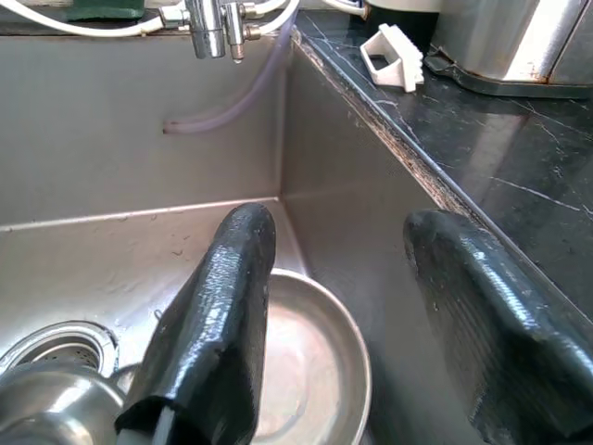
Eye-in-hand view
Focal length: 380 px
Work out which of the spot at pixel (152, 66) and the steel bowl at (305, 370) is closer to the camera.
steel bowl at (305, 370)
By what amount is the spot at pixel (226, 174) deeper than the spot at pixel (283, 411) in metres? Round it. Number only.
0.18
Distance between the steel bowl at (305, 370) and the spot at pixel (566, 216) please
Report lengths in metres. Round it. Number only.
0.22
